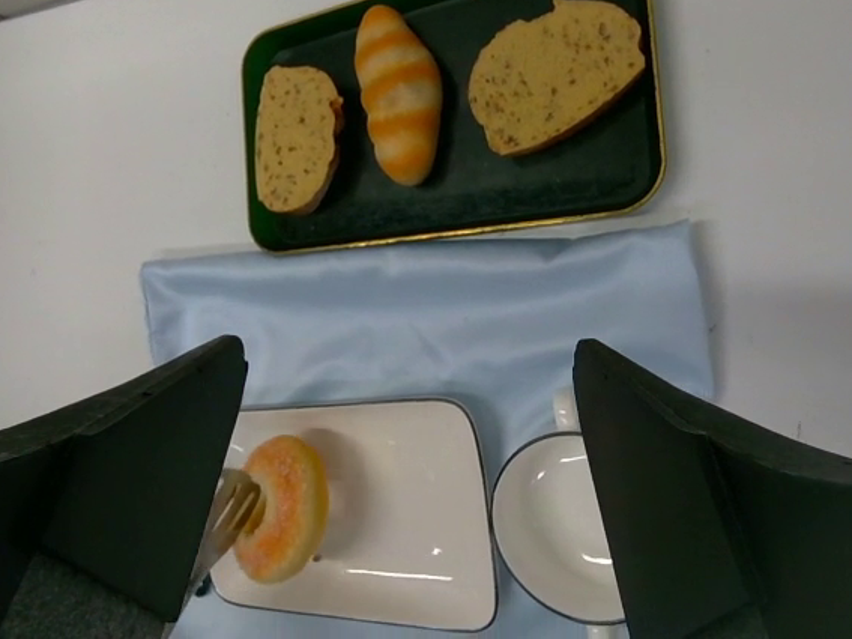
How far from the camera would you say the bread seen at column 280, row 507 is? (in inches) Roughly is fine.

about 16 inches

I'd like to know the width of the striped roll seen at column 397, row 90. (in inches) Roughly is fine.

about 2 inches

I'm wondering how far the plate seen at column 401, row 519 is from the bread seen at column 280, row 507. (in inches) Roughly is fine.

about 3 inches

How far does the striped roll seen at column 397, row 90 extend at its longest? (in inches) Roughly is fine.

about 5 inches

